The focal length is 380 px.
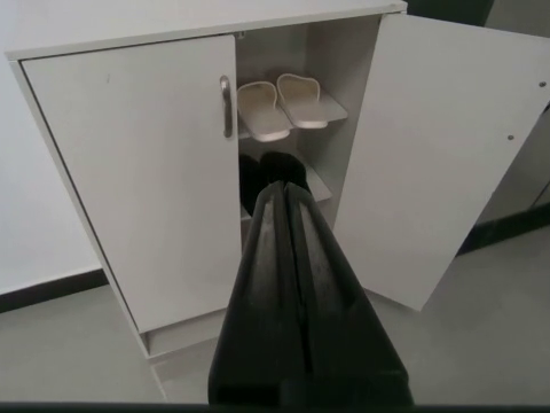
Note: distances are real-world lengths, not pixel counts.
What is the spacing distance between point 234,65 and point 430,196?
410 millimetres

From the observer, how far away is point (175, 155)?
0.513 metres

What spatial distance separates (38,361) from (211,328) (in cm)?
41.7

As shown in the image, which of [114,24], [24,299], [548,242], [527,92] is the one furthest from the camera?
[548,242]

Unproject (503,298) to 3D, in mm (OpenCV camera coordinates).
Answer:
(644, 261, 1093)

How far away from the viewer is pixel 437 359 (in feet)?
3.124

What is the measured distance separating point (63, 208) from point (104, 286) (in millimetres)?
289

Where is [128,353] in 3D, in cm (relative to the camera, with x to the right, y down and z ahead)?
(-35.8, 35.9, 89.1)

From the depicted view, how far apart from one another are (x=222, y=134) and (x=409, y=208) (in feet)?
1.238

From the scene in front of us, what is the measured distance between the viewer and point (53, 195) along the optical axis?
30.73 inches

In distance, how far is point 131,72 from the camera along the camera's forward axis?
41.7 centimetres

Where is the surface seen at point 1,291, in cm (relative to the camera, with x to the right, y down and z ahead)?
(-68.7, 21.4, 89.8)

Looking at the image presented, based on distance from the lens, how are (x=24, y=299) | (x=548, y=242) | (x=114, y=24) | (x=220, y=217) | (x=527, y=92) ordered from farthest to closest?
(x=548, y=242) > (x=24, y=299) > (x=220, y=217) > (x=527, y=92) > (x=114, y=24)

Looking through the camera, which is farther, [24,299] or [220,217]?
[24,299]

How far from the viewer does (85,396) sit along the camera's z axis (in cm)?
78.6

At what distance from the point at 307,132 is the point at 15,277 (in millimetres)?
791

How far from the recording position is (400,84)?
56.9cm

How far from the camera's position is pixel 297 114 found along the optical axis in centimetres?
64.4

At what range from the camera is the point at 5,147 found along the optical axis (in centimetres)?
67.7

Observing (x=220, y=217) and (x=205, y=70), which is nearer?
(x=205, y=70)

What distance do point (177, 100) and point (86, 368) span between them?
2.387 feet

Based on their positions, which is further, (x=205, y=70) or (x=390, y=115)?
(x=390, y=115)

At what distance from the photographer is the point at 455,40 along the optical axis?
0.502m
